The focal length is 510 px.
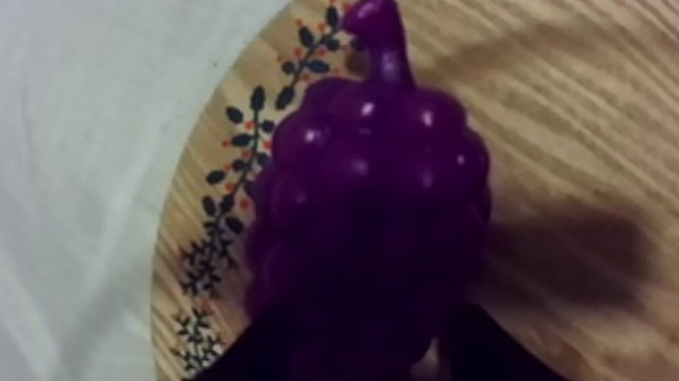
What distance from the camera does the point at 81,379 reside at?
0.739 ft

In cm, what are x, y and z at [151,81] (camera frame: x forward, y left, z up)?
(21.1, 8.4, 4.9)

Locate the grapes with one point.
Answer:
[365,198]

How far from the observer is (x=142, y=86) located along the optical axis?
8.37 inches

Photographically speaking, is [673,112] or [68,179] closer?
[673,112]

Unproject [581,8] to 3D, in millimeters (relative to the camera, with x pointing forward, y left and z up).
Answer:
(152, -83, 63)

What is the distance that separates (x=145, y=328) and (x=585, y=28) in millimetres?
218

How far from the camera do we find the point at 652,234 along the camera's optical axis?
148 millimetres

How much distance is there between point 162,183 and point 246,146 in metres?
0.047

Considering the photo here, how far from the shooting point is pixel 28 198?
235 millimetres

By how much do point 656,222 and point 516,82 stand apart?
6.9 cm

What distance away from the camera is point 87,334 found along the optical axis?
0.223m

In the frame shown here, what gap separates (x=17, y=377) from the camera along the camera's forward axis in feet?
0.794

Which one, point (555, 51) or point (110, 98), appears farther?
point (110, 98)

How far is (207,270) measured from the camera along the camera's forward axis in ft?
0.646

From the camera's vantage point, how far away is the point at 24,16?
0.240 m

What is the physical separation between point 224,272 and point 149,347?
6.0 centimetres
